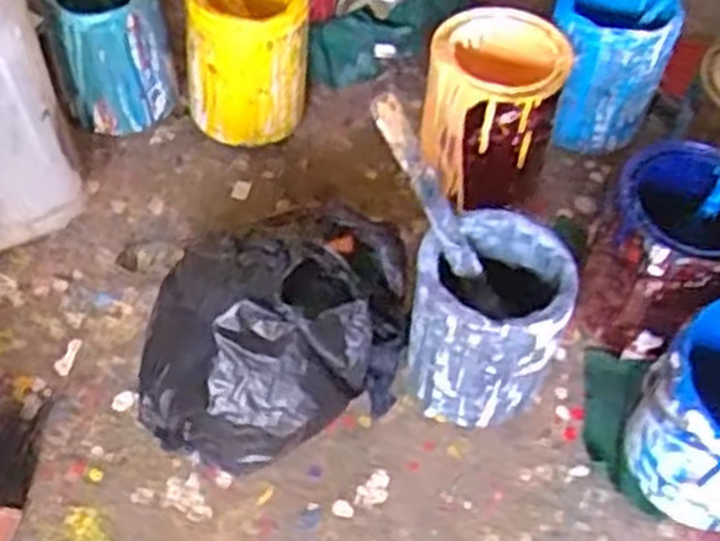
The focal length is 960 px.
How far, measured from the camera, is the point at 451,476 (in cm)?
68.0

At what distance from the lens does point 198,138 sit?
831 millimetres

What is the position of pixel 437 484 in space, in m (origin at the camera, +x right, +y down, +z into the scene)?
(0.054, 0.150, 0.676)

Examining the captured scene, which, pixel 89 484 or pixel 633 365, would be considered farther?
pixel 633 365

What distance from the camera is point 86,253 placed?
76.6 centimetres

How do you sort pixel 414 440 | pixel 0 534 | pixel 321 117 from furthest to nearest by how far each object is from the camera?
pixel 321 117, pixel 414 440, pixel 0 534

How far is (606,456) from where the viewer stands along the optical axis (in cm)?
68.4

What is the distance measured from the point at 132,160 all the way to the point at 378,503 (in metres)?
0.37

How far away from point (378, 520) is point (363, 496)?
2.0 cm

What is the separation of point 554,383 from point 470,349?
13.2 cm

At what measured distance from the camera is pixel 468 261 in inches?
25.38

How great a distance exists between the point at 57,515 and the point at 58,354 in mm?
126

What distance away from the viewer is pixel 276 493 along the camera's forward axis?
66.4 centimetres

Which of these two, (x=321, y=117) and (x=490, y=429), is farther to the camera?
(x=321, y=117)

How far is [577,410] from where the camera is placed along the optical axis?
706 mm

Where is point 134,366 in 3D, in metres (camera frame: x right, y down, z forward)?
(-0.165, 0.070, 0.708)

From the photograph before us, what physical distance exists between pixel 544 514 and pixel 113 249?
1.270 feet

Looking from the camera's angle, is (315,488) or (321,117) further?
(321,117)

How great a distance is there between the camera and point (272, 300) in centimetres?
62.1

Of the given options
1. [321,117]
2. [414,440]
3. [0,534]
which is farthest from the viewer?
[321,117]

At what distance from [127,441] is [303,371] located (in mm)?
146

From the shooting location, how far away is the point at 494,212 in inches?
25.37

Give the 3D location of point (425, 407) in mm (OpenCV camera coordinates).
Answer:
(47, 99, 700)
